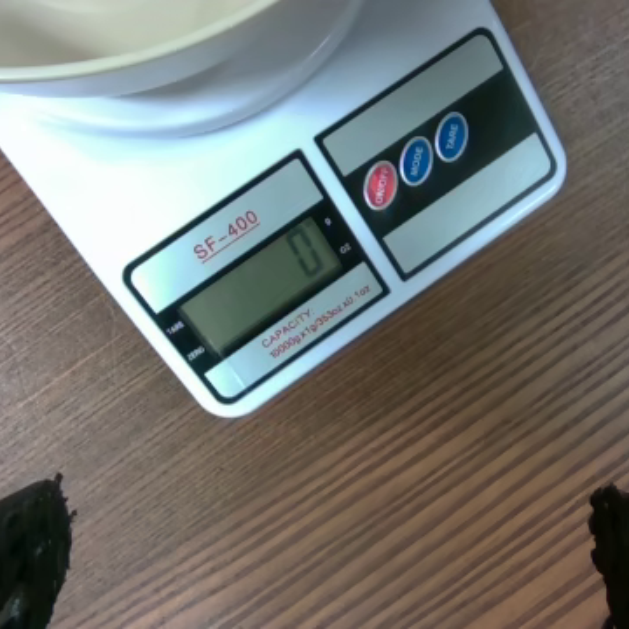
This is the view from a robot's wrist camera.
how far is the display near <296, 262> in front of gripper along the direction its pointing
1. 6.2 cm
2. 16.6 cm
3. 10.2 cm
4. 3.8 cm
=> 3
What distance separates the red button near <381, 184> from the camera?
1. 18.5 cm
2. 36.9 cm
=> 1
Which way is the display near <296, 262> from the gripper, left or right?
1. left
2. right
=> 1
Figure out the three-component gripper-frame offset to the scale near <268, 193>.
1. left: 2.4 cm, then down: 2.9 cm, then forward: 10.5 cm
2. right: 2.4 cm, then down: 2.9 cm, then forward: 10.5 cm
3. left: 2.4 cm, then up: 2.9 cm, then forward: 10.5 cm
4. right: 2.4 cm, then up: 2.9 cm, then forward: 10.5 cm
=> 3
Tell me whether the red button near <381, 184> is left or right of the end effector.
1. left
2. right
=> 2
